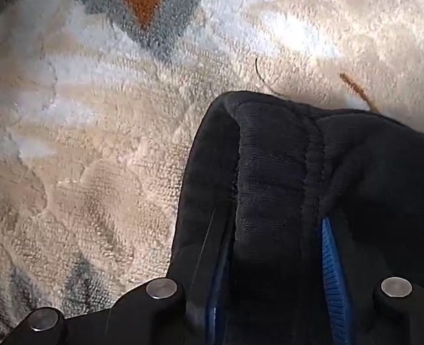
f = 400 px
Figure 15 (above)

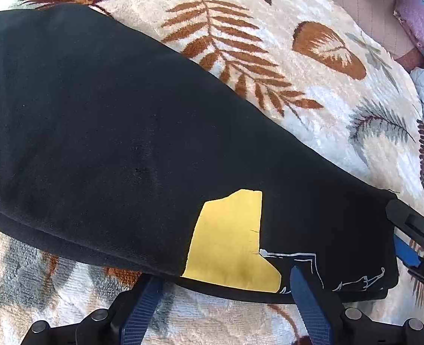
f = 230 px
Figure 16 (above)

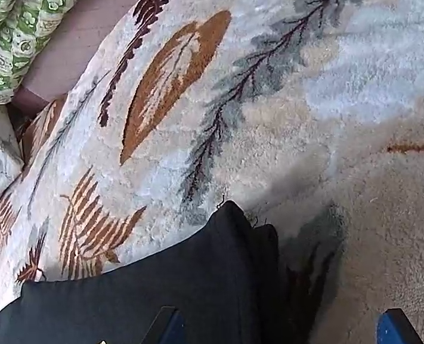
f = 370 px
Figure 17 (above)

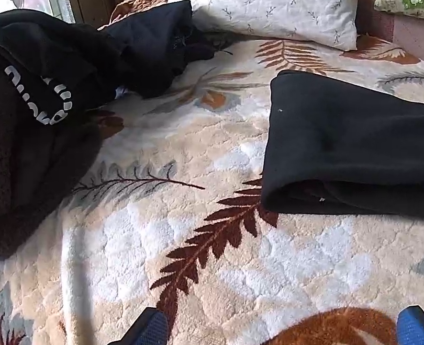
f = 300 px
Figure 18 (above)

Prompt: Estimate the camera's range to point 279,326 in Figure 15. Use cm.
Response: Maybe 10.9 cm.

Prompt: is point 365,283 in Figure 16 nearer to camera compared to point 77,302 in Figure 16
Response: No

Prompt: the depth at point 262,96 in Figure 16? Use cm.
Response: It's 17.5 cm away.

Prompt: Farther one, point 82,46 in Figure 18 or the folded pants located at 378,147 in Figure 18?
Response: Point 82,46 in Figure 18 is the more distant one.

